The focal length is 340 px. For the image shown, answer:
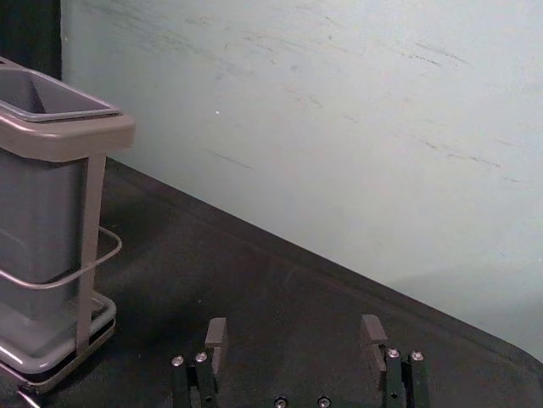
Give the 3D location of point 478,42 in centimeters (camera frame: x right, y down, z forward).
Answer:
(33.6, -26.2, 53.6)

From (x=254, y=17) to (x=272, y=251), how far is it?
18.40 inches

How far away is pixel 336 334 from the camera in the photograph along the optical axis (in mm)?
313

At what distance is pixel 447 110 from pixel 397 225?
236 millimetres

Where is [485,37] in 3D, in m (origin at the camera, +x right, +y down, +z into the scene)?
(0.345, -0.267, 0.531)

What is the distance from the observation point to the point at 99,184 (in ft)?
0.545

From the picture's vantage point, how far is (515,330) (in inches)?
27.06

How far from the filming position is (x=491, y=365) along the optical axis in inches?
13.43

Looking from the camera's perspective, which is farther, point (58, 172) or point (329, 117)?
point (329, 117)

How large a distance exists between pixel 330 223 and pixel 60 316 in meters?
0.578

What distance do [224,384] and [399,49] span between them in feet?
1.897

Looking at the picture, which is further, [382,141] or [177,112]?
[177,112]

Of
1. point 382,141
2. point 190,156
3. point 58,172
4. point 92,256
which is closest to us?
point 58,172

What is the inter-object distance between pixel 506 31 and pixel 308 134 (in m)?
0.357

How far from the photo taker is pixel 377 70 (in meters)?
0.595

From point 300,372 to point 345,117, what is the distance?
0.494 meters

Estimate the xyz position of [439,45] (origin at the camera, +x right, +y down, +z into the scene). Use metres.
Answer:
(0.282, -0.265, 0.553)

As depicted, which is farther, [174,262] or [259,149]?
[259,149]

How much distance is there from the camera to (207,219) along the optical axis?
0.415 m

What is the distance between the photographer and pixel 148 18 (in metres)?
0.689

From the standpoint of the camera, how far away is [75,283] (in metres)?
0.188

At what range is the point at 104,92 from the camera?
2.568 ft

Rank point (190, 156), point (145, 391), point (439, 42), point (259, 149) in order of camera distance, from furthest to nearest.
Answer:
point (190, 156) > point (259, 149) > point (439, 42) > point (145, 391)
